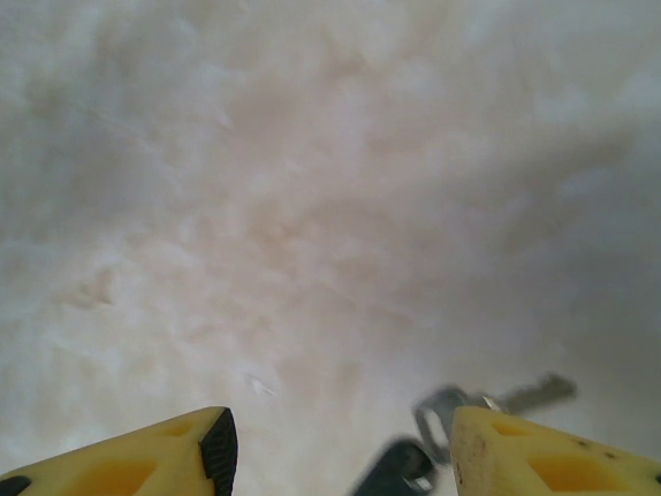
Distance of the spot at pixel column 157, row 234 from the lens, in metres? Its depth is about 0.27 m.
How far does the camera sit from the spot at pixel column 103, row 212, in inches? I'd estimate 12 in.
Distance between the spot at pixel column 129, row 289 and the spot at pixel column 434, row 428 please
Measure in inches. Roughly 8 in.
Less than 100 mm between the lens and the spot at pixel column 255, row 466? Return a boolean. false
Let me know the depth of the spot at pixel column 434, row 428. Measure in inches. 6 in from the camera.
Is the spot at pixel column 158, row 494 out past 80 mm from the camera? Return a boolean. false
